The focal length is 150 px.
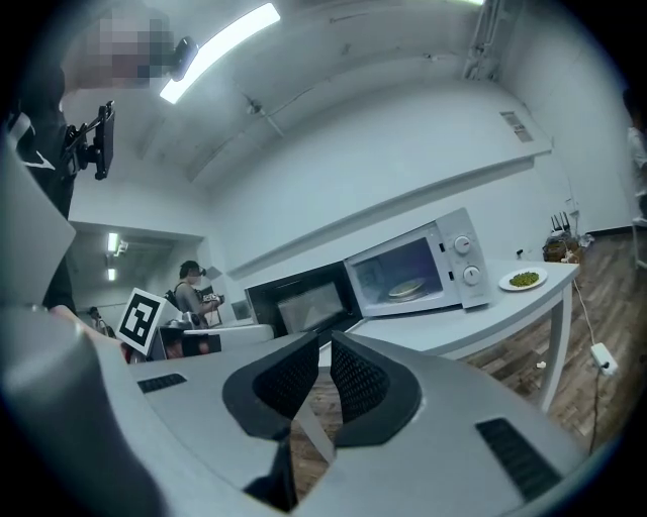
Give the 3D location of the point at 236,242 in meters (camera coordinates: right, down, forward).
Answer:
(-1.295, -0.231, 2.072)

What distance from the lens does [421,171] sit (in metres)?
1.349

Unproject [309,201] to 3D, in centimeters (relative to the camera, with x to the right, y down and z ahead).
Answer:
(-16.6, -66.6, 172.0)

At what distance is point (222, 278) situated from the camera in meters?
2.055

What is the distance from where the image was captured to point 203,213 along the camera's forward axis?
2.060 meters

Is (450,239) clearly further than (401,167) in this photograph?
No

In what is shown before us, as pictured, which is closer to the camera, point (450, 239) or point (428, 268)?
point (450, 239)

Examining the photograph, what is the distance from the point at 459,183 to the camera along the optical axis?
129.3 cm

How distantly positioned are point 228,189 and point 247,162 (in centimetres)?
52.8

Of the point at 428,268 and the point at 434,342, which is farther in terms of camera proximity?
the point at 428,268

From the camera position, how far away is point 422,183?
135.6 centimetres

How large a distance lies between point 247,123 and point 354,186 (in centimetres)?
169.1

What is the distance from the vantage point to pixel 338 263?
21.80 inches

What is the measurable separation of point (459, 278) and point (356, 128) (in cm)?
206.9

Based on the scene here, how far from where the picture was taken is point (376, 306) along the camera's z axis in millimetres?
531

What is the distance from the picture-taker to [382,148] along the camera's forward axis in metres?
1.460

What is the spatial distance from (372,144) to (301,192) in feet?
3.313

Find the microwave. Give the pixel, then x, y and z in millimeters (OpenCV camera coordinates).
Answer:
[414, 266], at (413, 35, 639)
